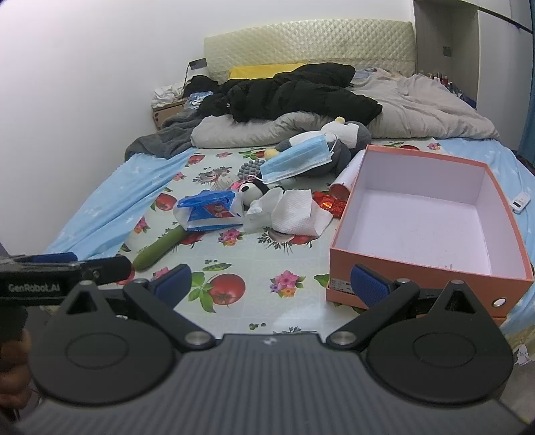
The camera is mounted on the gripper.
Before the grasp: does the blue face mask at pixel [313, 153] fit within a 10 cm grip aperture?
yes
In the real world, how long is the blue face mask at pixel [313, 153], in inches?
6.9
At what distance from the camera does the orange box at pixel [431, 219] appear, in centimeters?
46.4
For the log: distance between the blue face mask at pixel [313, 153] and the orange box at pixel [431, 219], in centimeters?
31.1
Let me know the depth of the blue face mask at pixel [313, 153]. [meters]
0.555
